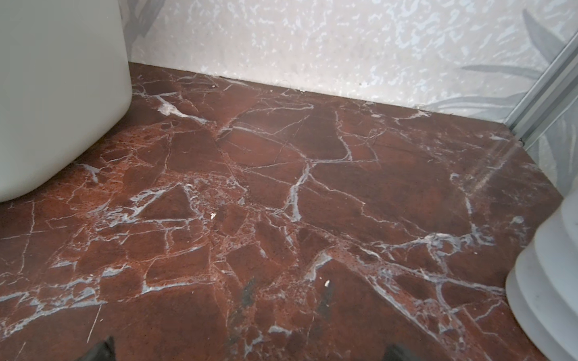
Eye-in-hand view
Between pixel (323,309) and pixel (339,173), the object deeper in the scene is pixel (339,173).
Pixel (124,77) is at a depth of 26 centimeters.
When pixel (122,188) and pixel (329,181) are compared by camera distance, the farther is pixel (329,181).
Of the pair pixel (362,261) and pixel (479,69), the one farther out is pixel (479,69).
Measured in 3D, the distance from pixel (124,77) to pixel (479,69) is 46 centimeters.
